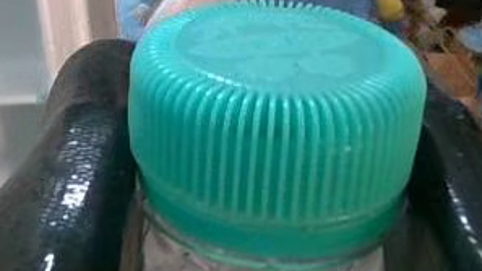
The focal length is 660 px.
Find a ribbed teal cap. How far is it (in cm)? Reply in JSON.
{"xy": [276, 112], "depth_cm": 6.0}
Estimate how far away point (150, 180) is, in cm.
6.7
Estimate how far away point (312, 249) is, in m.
0.065
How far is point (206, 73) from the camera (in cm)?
6.5
